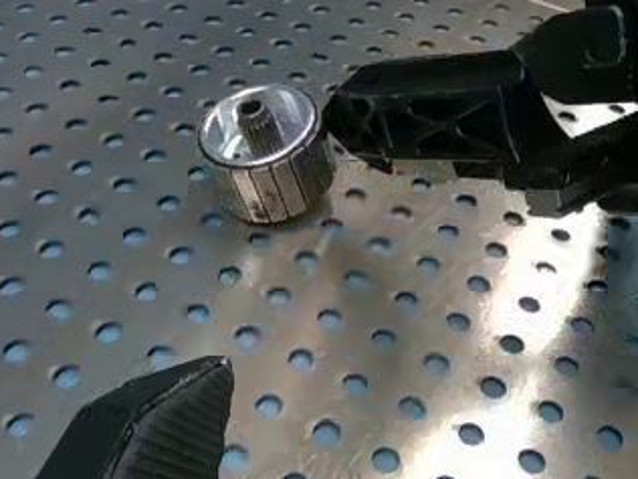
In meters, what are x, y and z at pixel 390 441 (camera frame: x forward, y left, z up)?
(0.210, -0.019, -0.054)

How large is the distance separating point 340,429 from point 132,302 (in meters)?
0.074

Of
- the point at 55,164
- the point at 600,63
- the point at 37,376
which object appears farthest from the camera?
the point at 55,164

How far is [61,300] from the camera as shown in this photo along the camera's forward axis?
241mm

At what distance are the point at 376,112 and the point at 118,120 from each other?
0.404ft

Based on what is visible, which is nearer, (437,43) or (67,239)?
(67,239)

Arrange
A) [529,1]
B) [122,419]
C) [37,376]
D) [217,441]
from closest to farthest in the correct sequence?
[122,419]
[217,441]
[37,376]
[529,1]

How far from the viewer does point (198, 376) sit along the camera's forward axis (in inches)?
3.79

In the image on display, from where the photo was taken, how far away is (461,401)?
0.716 feet

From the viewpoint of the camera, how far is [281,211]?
0.259 m

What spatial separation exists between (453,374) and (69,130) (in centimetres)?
16.1

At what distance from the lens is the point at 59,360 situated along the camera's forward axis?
22.7cm

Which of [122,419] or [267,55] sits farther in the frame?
[267,55]

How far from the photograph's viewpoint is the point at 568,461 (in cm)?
20.5

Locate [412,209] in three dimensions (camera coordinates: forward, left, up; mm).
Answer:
(267, -32, 10)

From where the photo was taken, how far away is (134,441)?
78 mm

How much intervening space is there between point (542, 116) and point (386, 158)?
4.6 cm

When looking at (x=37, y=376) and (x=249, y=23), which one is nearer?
(x=37, y=376)

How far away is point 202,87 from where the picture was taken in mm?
310

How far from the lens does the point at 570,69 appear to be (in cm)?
16.8

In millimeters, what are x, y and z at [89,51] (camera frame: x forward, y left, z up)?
(322, 88, 73)

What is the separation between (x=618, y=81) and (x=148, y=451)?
12.4 cm

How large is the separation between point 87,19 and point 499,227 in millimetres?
190
